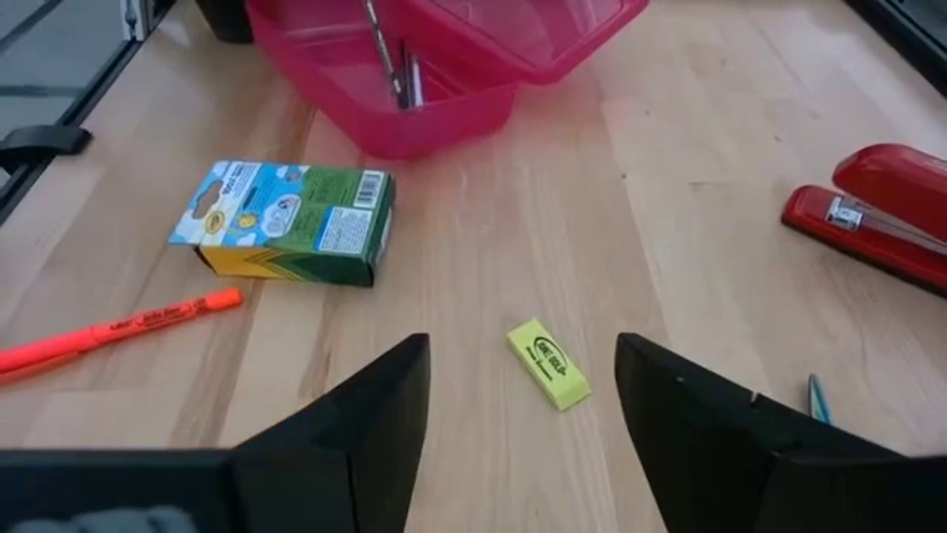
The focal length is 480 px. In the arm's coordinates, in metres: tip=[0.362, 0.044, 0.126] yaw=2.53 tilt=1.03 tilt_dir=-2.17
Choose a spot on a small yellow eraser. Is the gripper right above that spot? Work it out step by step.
Small yellow eraser: pixel (548, 363)
Spot straight below the gripper: (501, 496)
Error right in the picture ≈ 0.025 m
Error up in the picture ≈ 0.063 m
Picture right, in the arm's axes = (cos(yaw), sin(yaw)) = (cos(2.53), sin(2.53)) = (-0.819, 0.574)
Picture up, in the arm's axes = (-sin(yaw), cos(yaw)) = (-0.574, -0.819)
Move = error right * picture right + error up * picture up = 0.025 * (-0.819, 0.574) + 0.063 * (-0.574, -0.819) = (-0.057, -0.037) m
Goal = tip + move = (0.362, 0.044) + (-0.057, -0.037) = (0.305, 0.007) m
Distance to move = sqrt((-0.057)^2 + (-0.037)^2) = 0.068 m
Lined up (within 0.02 m)? 0.068 >= 0.02, so no
